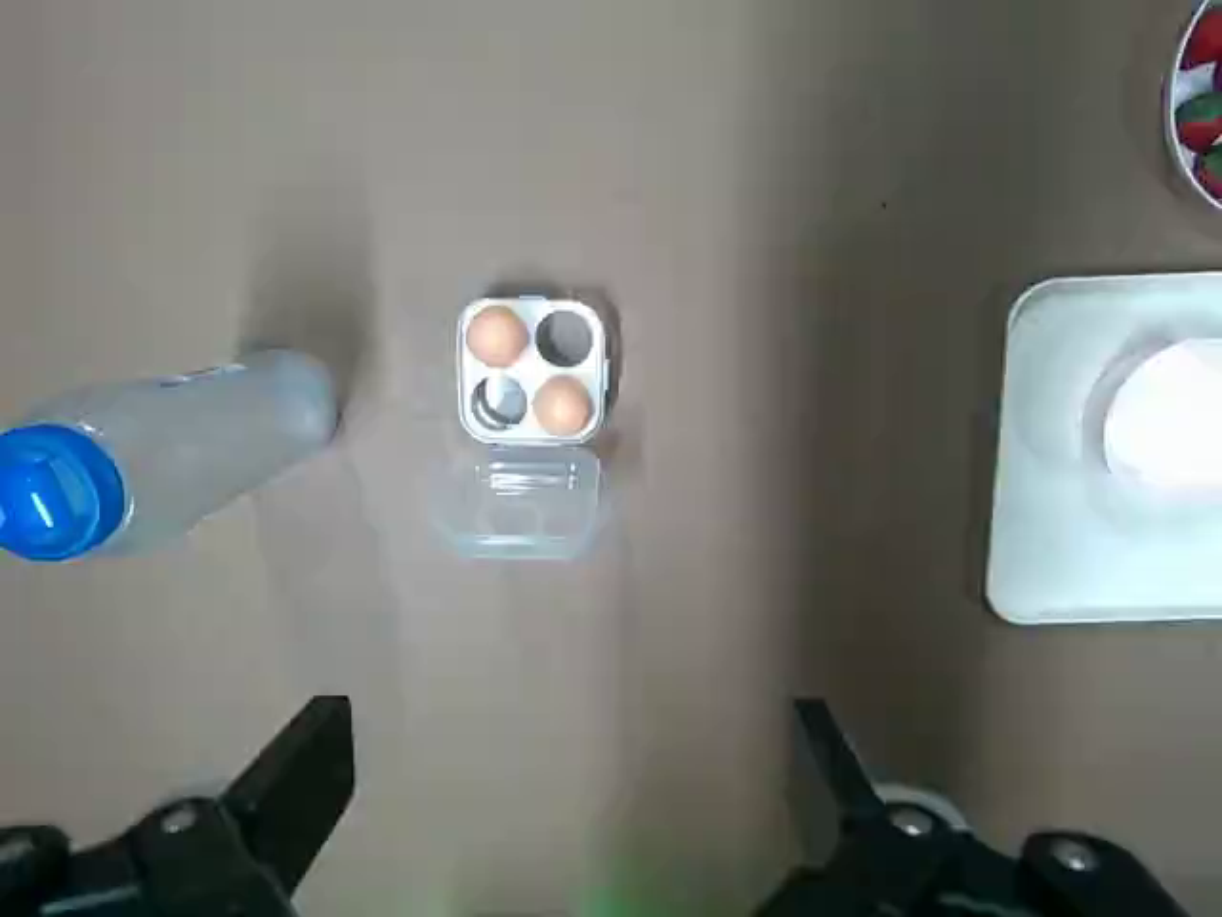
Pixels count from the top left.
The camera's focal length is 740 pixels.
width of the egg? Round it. Around 0.04 m
